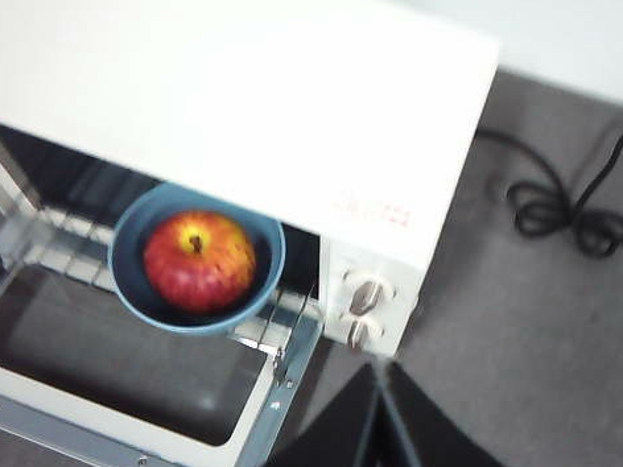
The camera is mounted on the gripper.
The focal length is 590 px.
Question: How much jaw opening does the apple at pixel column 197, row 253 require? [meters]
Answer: roughly 0.071 m

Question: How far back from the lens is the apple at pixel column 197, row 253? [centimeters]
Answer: 40.7 cm, roughly.

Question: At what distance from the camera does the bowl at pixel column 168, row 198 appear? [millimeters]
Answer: About 435 mm from the camera.

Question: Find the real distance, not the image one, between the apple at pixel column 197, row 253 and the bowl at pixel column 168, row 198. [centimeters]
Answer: My estimate is 5.8 cm.

